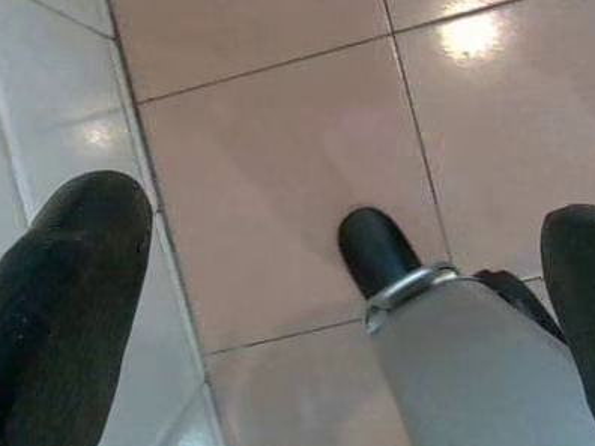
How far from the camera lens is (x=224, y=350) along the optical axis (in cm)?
69.7

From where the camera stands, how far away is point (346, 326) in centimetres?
67.8

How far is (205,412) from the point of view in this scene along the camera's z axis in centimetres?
69.1

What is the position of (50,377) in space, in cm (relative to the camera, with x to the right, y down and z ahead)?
(-2.6, 1.6, 6.7)

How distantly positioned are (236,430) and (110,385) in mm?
657

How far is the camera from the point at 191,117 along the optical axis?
66.8 cm

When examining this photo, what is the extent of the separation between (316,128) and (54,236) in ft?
1.93

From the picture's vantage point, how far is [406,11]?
2.069 ft

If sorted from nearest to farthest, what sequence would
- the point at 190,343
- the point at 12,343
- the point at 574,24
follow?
the point at 12,343 → the point at 574,24 → the point at 190,343

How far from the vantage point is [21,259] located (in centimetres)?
7.1

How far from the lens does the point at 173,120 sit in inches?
26.38

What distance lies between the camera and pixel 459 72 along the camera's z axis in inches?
24.94

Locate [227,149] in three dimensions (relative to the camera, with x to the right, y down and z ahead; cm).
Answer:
(-7.6, -8.1, 66.8)

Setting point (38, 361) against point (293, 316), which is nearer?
point (38, 361)

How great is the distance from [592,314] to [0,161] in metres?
0.41

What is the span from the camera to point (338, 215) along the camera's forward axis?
2.177ft

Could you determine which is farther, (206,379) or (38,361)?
(206,379)

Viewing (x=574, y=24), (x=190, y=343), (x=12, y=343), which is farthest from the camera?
(x=190, y=343)

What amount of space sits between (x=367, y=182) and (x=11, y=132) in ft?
1.17

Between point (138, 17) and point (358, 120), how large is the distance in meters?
0.27

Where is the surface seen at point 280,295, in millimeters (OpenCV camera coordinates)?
(-19, 78, 681)

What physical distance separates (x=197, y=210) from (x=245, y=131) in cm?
10.3
